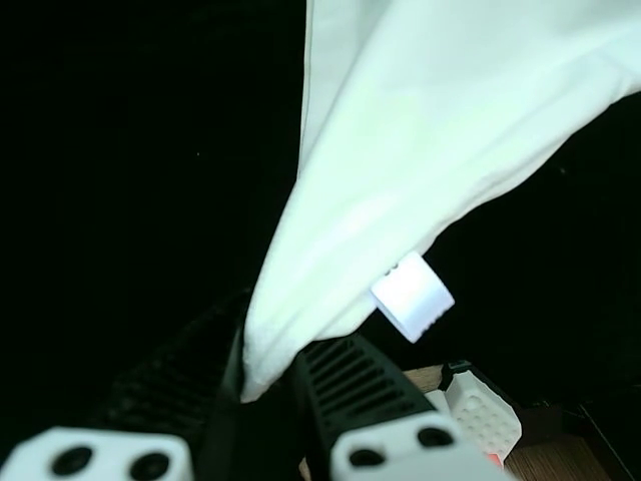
depth at the point at column 84, row 261: 0.220 meters.
depth reading for the point at column 592, row 290: 0.241 meters.
camera-to-point at column 45, row 211 distance: 0.209 meters.
distant one of the point at column 181, row 388, the point at column 62, row 362: The point at column 62, row 362.
sensor-to-point at column 168, row 308 distance: 0.230 meters.
the point at column 152, row 417 camera depth: 0.081 meters.
